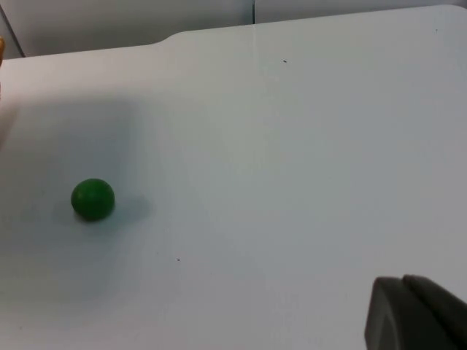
Any idea how wide the ball is? No need to be exact. Tell me briefly. Answer: The physical width of the ball comes out to 4 cm.
